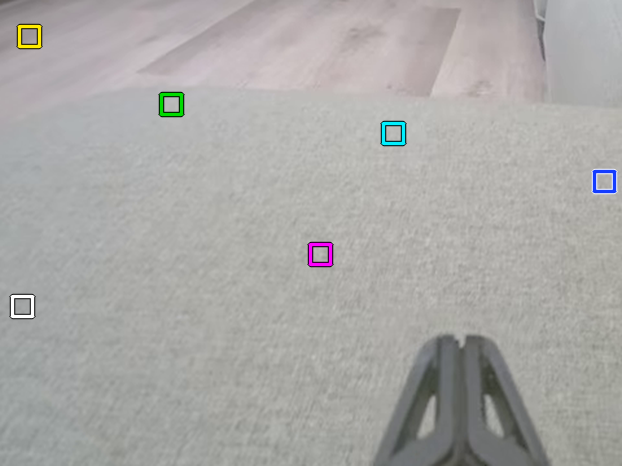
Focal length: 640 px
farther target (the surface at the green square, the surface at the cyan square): surface at the green square
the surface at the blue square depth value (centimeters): 27
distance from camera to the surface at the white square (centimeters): 24
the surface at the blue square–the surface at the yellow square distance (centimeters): 203
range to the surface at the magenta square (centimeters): 25
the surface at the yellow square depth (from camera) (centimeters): 202
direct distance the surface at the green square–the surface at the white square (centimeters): 22
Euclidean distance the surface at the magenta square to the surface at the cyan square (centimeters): 13
